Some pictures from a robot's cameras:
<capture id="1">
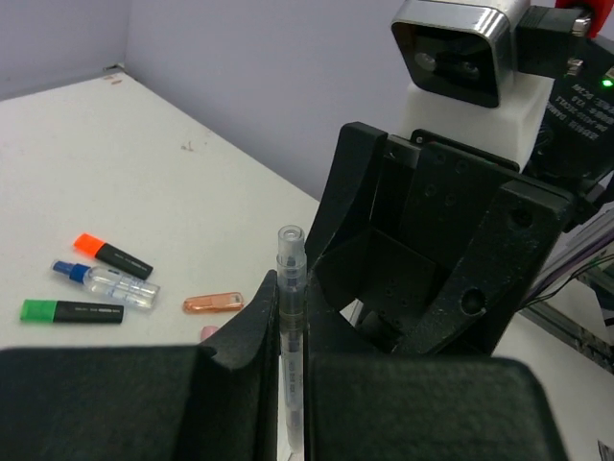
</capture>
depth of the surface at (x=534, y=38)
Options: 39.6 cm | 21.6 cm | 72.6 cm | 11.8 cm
11.8 cm
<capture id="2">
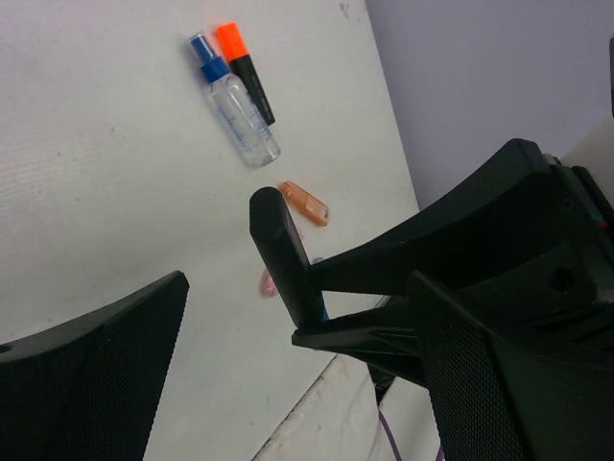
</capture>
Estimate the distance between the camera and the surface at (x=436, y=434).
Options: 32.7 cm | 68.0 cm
68.0 cm
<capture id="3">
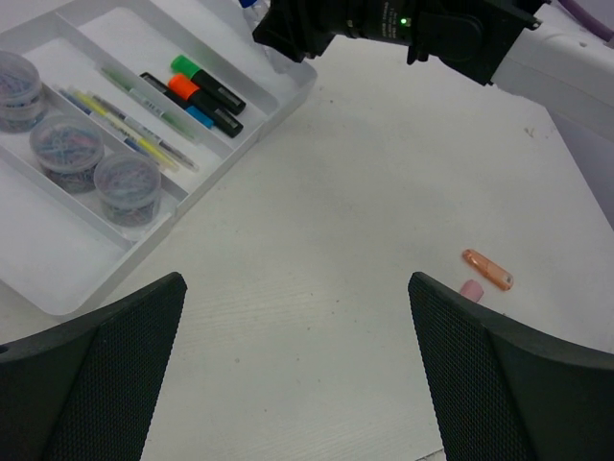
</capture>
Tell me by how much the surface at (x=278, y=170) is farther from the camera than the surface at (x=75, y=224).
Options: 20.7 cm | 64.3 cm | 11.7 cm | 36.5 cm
11.7 cm
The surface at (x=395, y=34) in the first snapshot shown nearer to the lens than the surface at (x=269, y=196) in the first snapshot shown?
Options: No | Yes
Yes
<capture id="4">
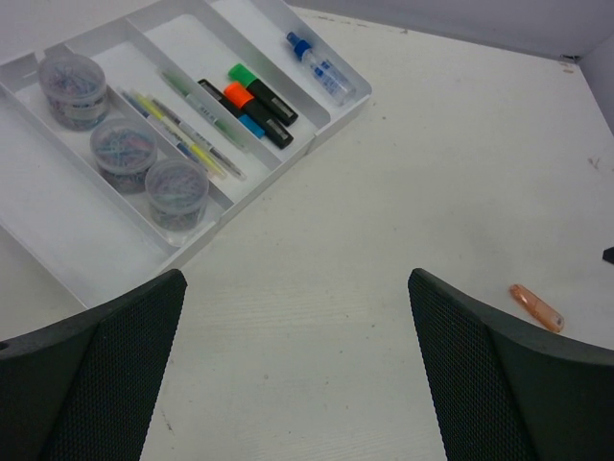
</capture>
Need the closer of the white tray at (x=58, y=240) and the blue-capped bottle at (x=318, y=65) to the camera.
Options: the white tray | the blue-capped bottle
the white tray
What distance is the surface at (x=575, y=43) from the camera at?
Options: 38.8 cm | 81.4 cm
81.4 cm
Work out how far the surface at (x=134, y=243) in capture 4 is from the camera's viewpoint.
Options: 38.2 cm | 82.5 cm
38.2 cm
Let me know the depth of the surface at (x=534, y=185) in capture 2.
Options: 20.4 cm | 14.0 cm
14.0 cm
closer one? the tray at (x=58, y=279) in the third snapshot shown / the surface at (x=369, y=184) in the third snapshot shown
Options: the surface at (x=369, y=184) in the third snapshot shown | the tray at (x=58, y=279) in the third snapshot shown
the tray at (x=58, y=279) in the third snapshot shown
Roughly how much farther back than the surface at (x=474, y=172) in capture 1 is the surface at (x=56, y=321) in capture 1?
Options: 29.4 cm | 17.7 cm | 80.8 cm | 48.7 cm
29.4 cm
